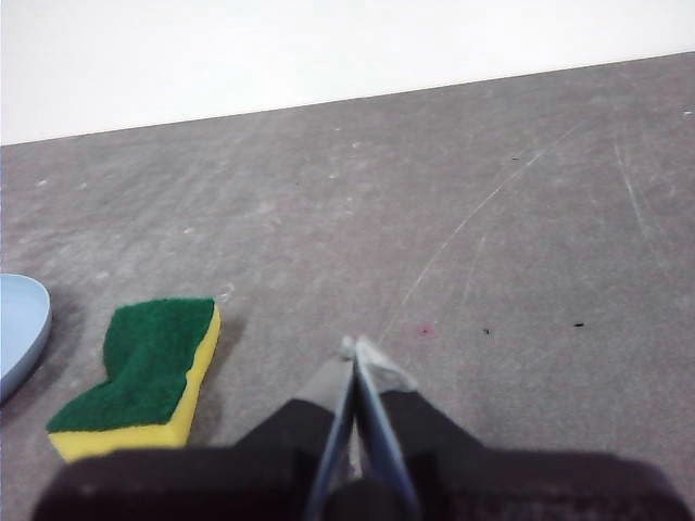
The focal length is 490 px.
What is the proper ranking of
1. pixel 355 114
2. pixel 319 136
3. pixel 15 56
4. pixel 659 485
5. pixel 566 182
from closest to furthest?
pixel 659 485 < pixel 566 182 < pixel 319 136 < pixel 355 114 < pixel 15 56

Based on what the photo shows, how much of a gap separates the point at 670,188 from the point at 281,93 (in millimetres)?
552

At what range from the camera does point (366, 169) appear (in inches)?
20.64

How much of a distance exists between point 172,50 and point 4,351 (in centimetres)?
53.9

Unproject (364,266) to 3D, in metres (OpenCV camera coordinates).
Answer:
(0.006, 0.006, 0.377)

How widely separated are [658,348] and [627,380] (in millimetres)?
31

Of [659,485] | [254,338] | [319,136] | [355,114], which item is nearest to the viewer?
[659,485]

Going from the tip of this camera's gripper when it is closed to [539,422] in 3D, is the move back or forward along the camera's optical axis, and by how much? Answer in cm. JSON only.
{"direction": "forward", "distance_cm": 10.9}

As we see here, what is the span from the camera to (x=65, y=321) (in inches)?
14.84

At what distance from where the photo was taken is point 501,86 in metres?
0.69

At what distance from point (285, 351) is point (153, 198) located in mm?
325

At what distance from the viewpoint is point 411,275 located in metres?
0.36

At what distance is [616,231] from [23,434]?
1.355 feet

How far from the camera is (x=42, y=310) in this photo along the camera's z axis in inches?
14.13

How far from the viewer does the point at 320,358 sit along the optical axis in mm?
303

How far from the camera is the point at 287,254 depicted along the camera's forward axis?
0.41 m

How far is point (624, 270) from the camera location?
12.76 inches

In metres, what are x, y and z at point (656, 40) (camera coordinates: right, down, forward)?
(0.413, -0.301, 0.674)

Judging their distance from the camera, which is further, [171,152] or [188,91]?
[188,91]

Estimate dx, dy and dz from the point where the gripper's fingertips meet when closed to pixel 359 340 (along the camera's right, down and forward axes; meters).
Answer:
(0.003, 0.026, 0.177)

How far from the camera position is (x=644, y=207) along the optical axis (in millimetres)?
381

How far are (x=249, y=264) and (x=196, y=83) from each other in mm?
476

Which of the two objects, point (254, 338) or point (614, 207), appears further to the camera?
point (614, 207)

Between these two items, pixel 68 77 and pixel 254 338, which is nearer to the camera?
pixel 254 338

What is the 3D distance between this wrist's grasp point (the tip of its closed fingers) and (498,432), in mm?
142

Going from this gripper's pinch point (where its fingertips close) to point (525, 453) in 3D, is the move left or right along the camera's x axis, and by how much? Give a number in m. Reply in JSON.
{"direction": "right", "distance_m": 0.020}

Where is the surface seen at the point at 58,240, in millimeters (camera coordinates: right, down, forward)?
(-301, -19, 497)
